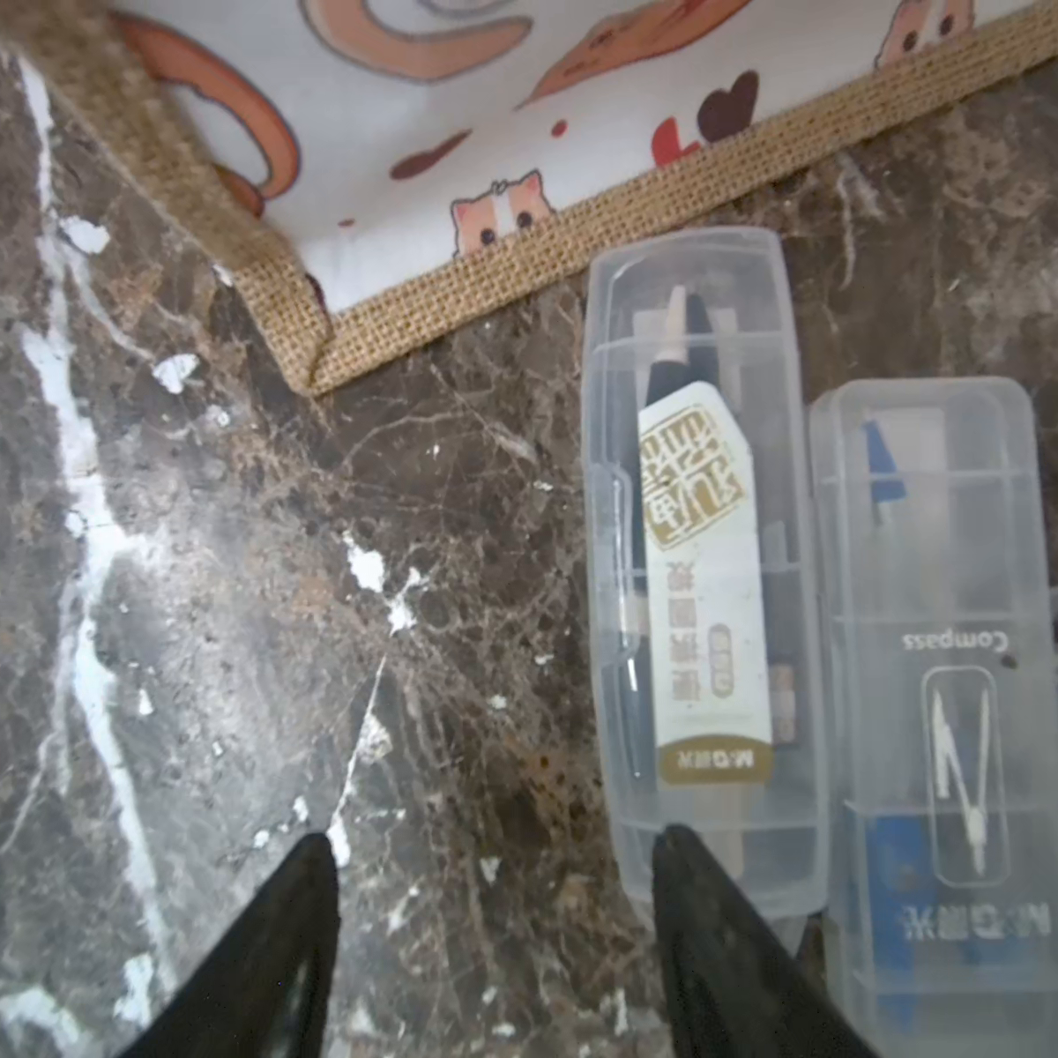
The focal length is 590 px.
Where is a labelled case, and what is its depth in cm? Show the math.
Location: (951, 935)
Endpoints: (834, 730), (1056, 712)
Span in the image = √((1056 − 834)² + (730 − 712)²) = 223 px
True span ≈ 4.2 cm
Depth = focal length × true span ÷ span in the image = 590 × 4.2 ÷ 223 = 11.1 cm
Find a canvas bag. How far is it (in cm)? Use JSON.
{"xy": [399, 160], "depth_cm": 10.2}
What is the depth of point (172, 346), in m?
0.141
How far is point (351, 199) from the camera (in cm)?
11.0
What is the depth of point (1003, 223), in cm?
14.2
